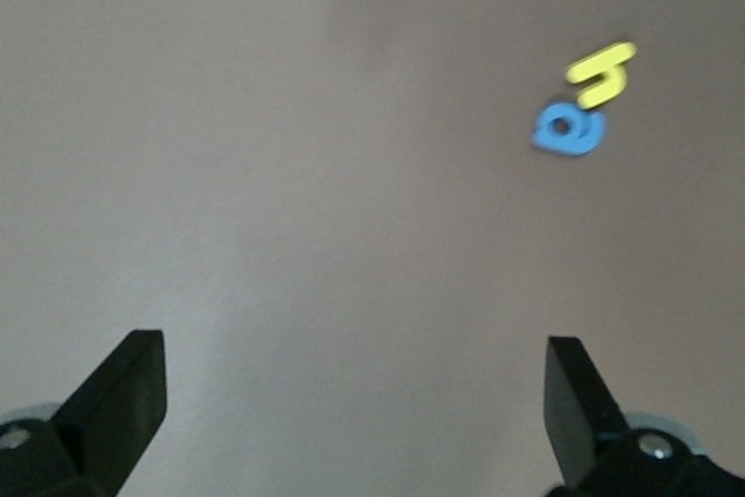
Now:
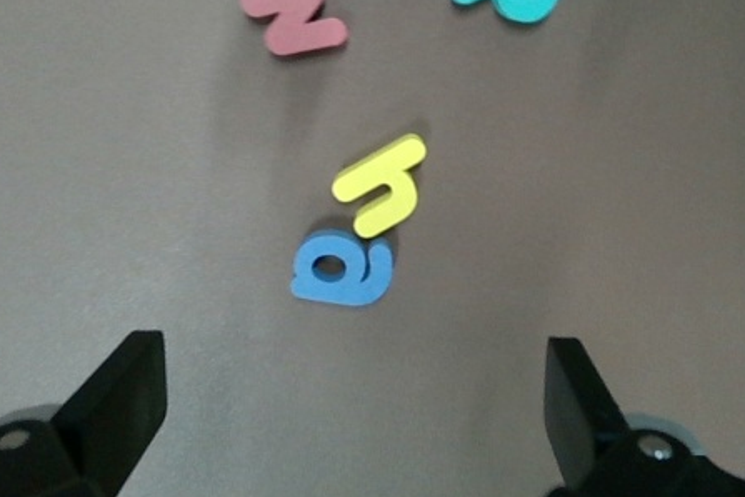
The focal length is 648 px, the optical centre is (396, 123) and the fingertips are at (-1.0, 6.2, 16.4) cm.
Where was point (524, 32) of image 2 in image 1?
out of view
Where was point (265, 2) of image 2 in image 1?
out of view
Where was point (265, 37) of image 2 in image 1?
out of view
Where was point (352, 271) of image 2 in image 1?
[574, 130]
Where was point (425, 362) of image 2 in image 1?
[615, 200]
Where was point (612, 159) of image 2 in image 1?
out of view
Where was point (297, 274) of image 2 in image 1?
[536, 130]
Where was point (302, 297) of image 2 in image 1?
[538, 147]
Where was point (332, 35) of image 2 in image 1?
out of view
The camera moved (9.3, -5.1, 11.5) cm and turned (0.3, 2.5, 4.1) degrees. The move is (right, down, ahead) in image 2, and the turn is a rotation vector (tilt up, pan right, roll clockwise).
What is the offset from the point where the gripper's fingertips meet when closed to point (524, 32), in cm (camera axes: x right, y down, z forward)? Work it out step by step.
In image 1: out of view, so can't triangulate
Depth by eye ≈ 21.8 cm
Right of the camera = (x − centre x) × depth ÷ focal length = (524 − 396) × 21.8 ÷ 648 = 4.3 cm
Down from the camera = (y − centre y) × depth ÷ focal length = (32 − 123) × 21.8 ÷ 648 = -3.1 cm
From the fingertips = (right, down, depth) − fingertips = (4.3, -3.1, 21.8) − (-1.0, 6.2, 16.4) = (5.3, -9.3, 5.4) cm
If I closed now, would that point be between the fingertips? no
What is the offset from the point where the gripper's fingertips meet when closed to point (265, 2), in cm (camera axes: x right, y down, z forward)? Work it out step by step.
In image 1: out of view, so can't triangulate
Depth by eye ≈ 20.2 cm
Right of the camera = (x − centre x) × depth ÷ focal length = (265 − 396) × 20.2 ÷ 648 = -4.1 cm
Down from the camera = (y − centre y) × depth ÷ focal length = (2 − 123) × 20.2 ÷ 648 = -3.8 cm
From the fingertips = (right, down, depth) − fingertips = (-4.1, -3.8, 20.2) − (-1.0, 6.2, 16.4) = (-3.1, -10.0, 3.8) cm
If I closed now, would that point be between the fingertips? no
